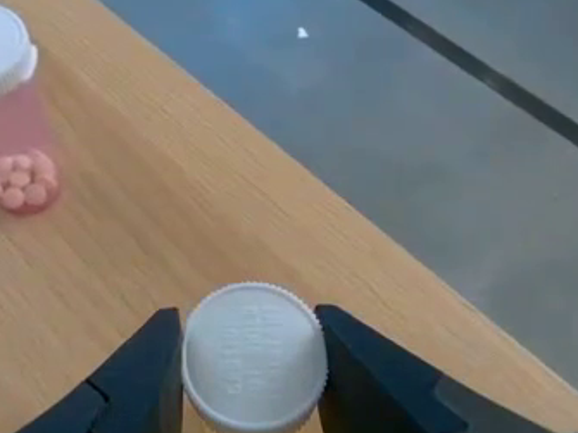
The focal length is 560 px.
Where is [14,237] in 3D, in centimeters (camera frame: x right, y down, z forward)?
(-8.7, 0.6, 16.7)

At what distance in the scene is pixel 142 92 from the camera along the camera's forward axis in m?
0.20

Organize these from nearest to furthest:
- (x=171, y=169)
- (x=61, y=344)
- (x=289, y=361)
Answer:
(x=289, y=361) → (x=61, y=344) → (x=171, y=169)

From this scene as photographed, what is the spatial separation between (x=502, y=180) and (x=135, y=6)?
1.14 meters

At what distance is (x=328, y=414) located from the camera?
0.09 metres

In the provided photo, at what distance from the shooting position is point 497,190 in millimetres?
1525

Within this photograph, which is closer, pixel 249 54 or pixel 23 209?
pixel 23 209

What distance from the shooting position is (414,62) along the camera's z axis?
171.3cm

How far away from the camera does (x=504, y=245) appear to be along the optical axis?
1.44 metres

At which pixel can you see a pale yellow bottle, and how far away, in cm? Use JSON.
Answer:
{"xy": [249, 376], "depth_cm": 9.0}

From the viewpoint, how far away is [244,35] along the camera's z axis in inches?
65.29

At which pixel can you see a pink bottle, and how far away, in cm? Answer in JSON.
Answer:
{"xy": [2, 106], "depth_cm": 12.4}

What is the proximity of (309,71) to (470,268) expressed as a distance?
68.5 centimetres

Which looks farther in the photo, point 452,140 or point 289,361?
point 452,140

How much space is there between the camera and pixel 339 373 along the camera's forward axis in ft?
0.29

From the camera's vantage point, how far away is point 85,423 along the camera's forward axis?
5.9 centimetres

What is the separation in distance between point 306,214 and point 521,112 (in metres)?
1.65

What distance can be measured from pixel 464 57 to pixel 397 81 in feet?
0.81

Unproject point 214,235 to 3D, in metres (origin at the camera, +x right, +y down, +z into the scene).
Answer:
(-0.024, 0.006, 0.181)
